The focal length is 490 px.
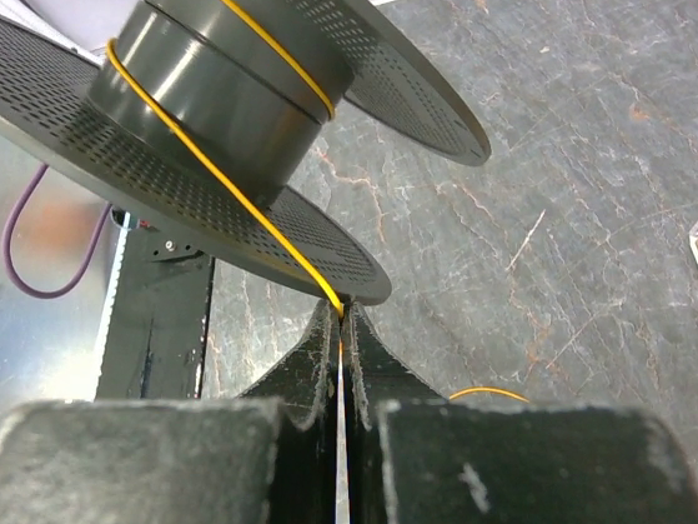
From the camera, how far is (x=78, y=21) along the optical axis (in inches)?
28.10

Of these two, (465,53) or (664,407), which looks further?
(465,53)

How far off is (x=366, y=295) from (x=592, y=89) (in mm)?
437

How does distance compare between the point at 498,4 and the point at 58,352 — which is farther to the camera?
the point at 498,4

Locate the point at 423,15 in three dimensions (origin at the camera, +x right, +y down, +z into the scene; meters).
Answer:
(0.093, -0.304, 0.595)

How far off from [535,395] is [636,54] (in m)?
0.362

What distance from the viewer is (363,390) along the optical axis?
0.082 m

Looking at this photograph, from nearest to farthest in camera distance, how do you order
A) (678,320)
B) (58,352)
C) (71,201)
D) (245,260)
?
(245,260), (678,320), (58,352), (71,201)

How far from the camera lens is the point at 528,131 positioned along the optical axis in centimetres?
48.1

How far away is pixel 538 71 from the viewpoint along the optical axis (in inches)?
20.08

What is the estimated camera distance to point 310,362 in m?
0.098

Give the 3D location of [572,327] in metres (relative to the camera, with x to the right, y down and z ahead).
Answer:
(0.180, 0.052, 0.392)

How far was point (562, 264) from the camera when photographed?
41.6 centimetres

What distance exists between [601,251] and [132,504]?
1.455ft

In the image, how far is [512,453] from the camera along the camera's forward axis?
0.105 feet

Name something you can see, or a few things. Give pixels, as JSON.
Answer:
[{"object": "thin yellow-orange cable", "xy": [207, 164]}]

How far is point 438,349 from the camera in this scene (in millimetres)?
414

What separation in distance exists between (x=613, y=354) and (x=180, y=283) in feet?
1.347
